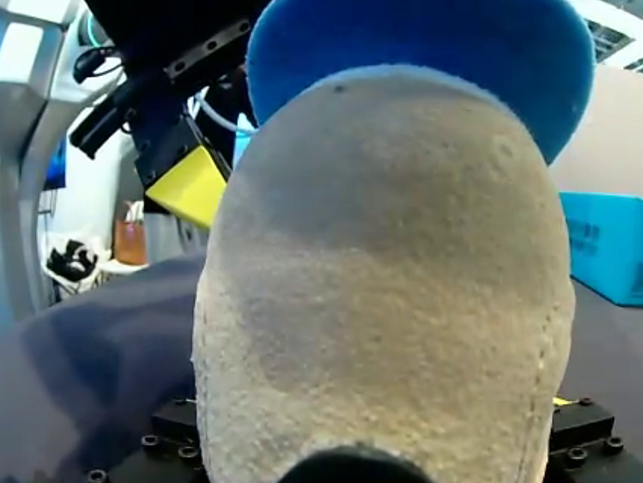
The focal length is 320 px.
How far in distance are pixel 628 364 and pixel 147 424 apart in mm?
323

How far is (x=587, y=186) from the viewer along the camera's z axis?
4.501ft

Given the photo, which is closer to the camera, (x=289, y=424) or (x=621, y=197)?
(x=289, y=424)

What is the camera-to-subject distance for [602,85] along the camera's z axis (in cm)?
119.5

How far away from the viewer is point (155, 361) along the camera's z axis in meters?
0.184

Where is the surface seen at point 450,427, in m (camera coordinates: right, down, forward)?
(0.018, 0.027, 0.038)

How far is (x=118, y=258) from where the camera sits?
1.807 meters

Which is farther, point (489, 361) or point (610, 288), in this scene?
point (610, 288)

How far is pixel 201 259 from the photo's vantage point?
1.523 feet

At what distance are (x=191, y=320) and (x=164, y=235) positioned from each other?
38.72 inches

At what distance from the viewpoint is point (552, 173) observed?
1519mm

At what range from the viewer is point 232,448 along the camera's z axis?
0.046m

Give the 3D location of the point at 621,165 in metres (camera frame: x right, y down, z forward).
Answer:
(1.713, -0.513, 1.214)

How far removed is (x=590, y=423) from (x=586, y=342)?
21.2cm

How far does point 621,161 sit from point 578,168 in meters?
0.303

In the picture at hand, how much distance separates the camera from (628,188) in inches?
47.22

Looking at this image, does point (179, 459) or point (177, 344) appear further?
point (177, 344)
